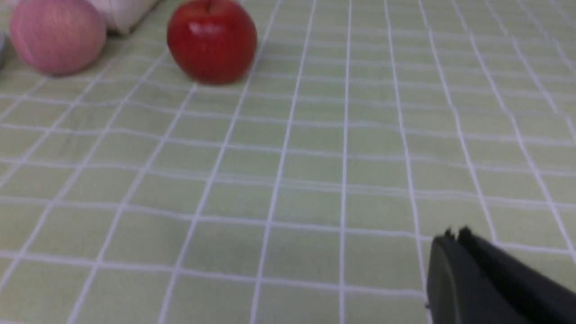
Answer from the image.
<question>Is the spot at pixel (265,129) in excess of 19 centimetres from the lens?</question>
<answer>yes</answer>
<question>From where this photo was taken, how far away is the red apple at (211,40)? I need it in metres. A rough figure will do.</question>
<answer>0.35 metres</answer>
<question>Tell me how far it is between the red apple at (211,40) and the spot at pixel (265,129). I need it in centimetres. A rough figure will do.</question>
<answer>9 centimetres</answer>
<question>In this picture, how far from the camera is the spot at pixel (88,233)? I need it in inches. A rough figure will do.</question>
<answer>10 inches</answer>
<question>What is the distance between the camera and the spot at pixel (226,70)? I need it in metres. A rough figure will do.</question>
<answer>0.37 metres</answer>
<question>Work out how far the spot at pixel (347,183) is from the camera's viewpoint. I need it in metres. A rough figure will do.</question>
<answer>0.29 metres</answer>
